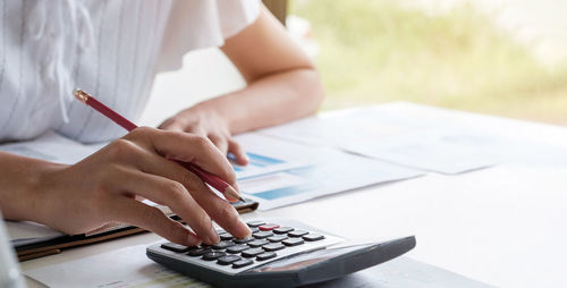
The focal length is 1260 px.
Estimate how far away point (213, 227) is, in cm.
93.1
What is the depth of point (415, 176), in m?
1.182
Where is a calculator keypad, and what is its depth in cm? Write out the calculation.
Location: (251, 246)
Endpoints: (162, 248), (335, 237)
Apparent size = sqrt((335 - 162)^2 + (248 - 237)^2) = 173 px
Real size ≈ 12.5 cm
Distance from the camera = focal length * real size / apparent size = 1260 * 12.5 / 173 = 91.0 cm
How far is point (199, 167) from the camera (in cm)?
97.1
